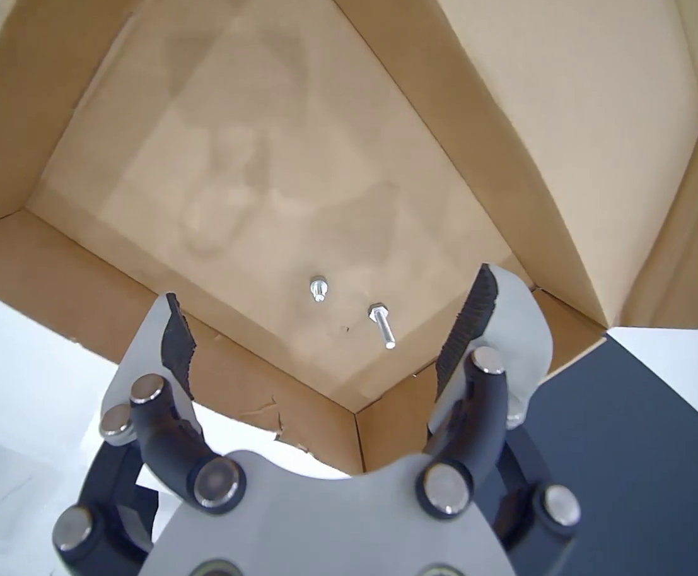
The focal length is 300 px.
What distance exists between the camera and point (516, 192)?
0.155m

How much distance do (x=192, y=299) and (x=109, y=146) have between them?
0.106m

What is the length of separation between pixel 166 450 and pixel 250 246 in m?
0.151

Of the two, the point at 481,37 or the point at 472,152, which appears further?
the point at 472,152

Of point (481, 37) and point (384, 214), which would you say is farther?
point (384, 214)

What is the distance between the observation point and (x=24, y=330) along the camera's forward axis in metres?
0.208

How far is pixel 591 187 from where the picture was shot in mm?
153

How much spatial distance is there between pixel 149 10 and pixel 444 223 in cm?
19.7

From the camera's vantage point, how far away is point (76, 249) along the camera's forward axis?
0.583 ft

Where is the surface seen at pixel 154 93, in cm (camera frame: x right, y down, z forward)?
(-10.1, -10.1, 14.6)

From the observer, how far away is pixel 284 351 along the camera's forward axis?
9.82 inches

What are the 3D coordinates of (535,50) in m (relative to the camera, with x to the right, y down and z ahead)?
(0.077, -0.097, 0.117)

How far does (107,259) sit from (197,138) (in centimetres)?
10.2

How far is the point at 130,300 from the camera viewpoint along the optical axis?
0.187 m

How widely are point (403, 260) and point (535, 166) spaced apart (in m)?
0.106

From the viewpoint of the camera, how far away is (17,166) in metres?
0.135

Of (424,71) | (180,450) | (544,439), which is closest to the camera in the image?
(180,450)

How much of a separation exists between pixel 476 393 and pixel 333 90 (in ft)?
0.526

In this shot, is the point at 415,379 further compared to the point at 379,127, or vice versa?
the point at 415,379

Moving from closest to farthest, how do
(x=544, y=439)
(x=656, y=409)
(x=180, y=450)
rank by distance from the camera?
1. (x=180, y=450)
2. (x=656, y=409)
3. (x=544, y=439)

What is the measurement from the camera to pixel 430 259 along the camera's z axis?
0.222 meters

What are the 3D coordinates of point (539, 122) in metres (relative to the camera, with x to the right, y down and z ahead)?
(0.080, -0.070, 0.125)

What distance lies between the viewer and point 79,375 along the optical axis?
23.8 centimetres
